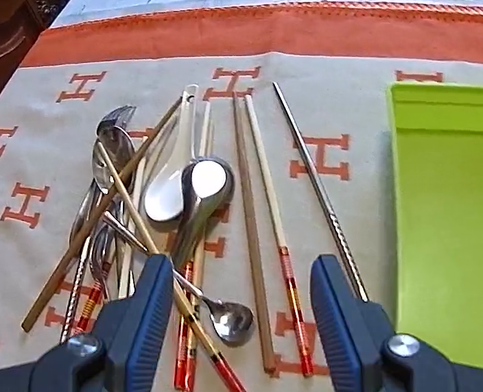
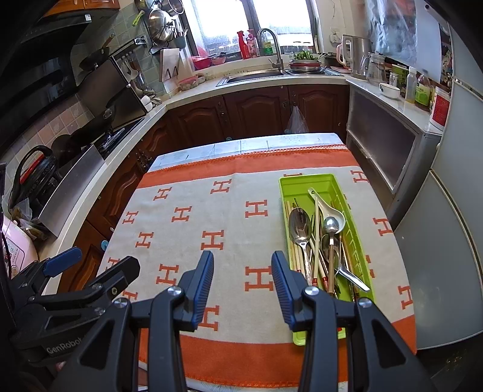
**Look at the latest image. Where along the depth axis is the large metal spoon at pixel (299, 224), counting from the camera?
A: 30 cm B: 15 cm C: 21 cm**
A

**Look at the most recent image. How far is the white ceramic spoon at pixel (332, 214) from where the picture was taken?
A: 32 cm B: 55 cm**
A

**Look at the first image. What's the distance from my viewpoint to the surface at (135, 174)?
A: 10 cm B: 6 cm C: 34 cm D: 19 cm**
C

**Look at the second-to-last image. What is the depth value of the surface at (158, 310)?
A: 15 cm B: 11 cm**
B

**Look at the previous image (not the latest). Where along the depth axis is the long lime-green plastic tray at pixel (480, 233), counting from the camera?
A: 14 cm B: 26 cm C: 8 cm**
B

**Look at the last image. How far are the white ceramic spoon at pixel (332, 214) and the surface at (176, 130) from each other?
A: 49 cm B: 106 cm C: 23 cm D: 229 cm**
B

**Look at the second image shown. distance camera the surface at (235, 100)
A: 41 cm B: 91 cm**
B

